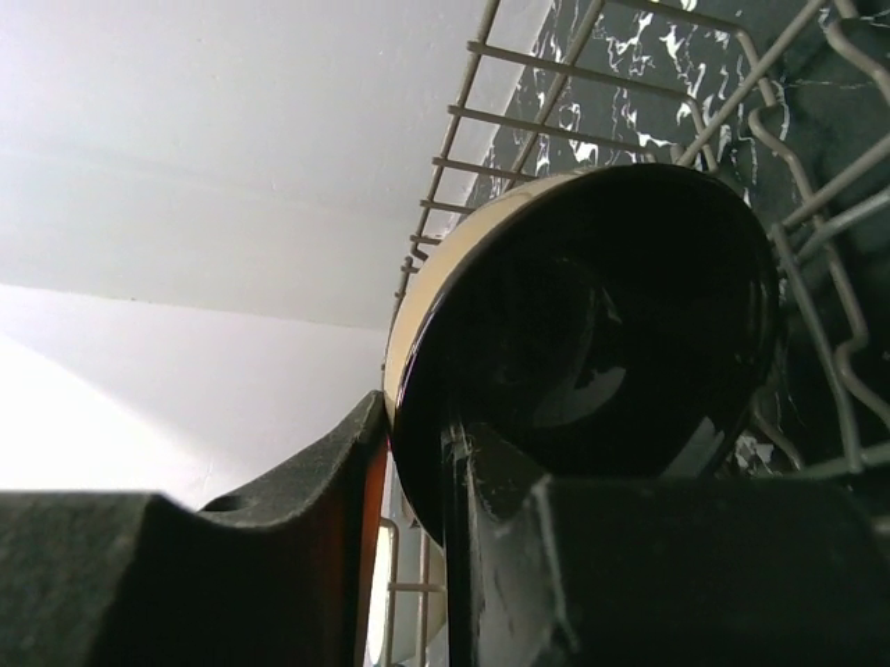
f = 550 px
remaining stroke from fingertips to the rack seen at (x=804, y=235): 42 millimeters.
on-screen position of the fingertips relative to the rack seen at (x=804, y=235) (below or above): Below.
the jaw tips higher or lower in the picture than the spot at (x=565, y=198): Lower.
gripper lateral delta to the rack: Right: 115 millimeters.
